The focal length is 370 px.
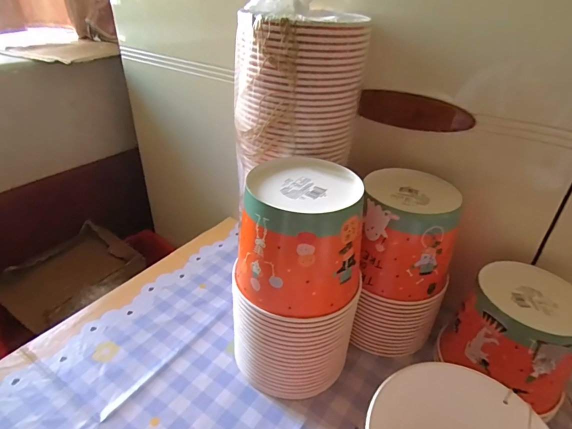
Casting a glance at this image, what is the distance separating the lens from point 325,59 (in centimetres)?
43.6

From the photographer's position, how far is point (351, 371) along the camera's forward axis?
0.528 meters

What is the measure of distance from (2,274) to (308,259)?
88.2cm

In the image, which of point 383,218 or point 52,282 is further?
point 52,282

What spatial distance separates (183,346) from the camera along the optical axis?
21.77 inches

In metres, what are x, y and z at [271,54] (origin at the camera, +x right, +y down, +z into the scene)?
(-0.017, -0.189, 0.432)

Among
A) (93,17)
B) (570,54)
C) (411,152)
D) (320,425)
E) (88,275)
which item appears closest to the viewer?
(320,425)

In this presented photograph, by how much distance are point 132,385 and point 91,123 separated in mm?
978

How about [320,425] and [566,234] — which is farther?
[566,234]

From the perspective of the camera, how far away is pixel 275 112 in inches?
18.17

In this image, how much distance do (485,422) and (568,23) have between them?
0.849 meters

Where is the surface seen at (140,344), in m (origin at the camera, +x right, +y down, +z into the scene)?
(-0.218, 0.195, 0.547)

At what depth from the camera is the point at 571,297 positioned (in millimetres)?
469

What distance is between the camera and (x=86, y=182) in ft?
3.277

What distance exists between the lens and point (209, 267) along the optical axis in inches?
27.83

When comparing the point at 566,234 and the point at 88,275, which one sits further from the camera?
the point at 88,275

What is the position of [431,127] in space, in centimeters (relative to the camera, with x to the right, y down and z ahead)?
(21.4, -12.8, 53.9)

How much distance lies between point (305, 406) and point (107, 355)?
291 millimetres

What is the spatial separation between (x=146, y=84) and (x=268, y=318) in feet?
2.824

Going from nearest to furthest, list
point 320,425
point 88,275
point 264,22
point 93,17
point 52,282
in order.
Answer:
point 264,22 → point 320,425 → point 52,282 → point 88,275 → point 93,17

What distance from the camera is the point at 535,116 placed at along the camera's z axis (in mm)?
886

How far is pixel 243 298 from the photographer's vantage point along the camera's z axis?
17.67 inches

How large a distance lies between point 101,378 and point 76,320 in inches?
4.98
